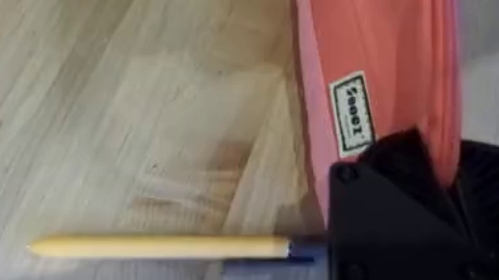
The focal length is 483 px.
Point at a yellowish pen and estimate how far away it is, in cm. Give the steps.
Location: (158, 247)
Edge pixels: (27, 247), (289, 247)
Size in the image = 289 - 27 = 262 px
Actual size: about 11.7 cm
Depth = focal length * actual size / size in the image = 483 * 11.7 / 262 = 21.6 cm
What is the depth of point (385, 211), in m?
0.126
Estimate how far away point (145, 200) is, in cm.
23.3
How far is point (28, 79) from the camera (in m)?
0.243
